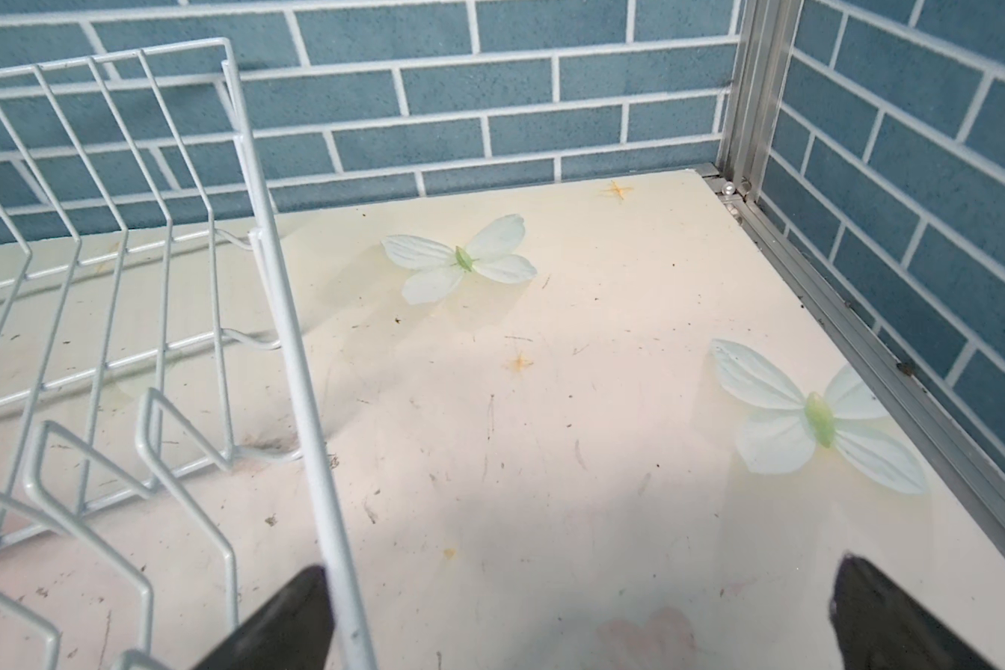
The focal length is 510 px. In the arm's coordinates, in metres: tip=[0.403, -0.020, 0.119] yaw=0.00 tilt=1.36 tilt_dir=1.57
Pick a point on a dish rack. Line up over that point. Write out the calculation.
Dish rack: pixel (9, 439)
Where the gripper would land: below the picture
Error right in the picture ≈ -0.280 m
Error up in the picture ≈ 0.115 m
Picture right, in the arm's axes = (cos(yaw), sin(yaw)) = (cos(0.00), sin(0.00)) = (1.000, 0.000)
Picture up, in the arm's axes = (-sin(yaw), cos(yaw)) = (0.000, 1.000)
Move = error right × picture right + error up × picture up = -0.280 × (1.000, 0.000) + 0.115 × (0.000, 1.000) = (-0.280, 0.115) m
Target = tip + move = (0.403, -0.020) + (-0.280, 0.115) = (0.123, 0.095) m
Length of the move = √((-0.280)² + 0.115²) = 0.303 m
Lined up before moving (within 0.02 m)? 0.303 ≥ 0.02, so no
